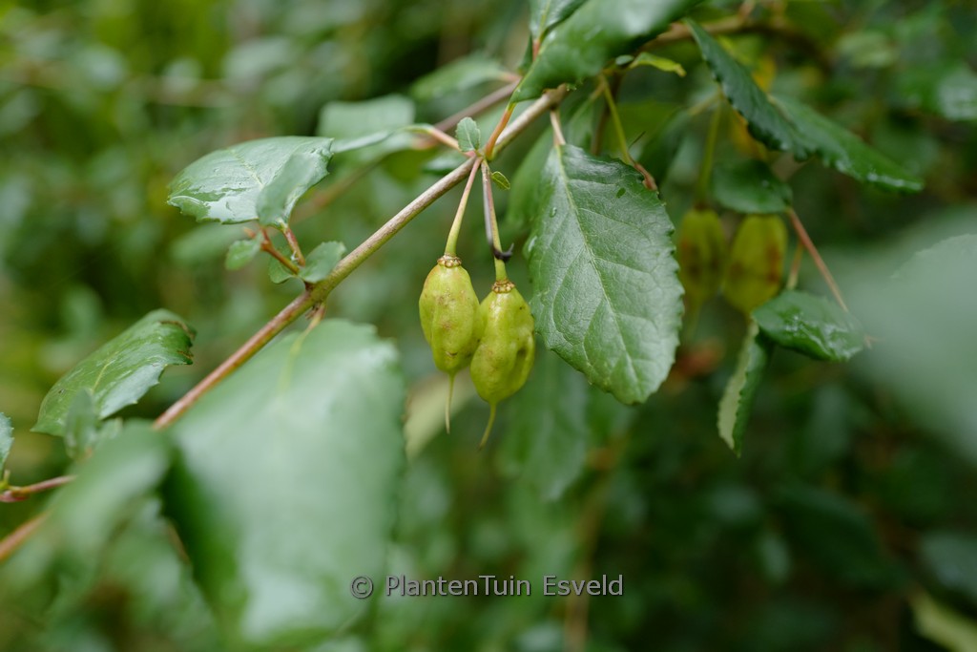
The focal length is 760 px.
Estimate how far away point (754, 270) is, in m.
0.298
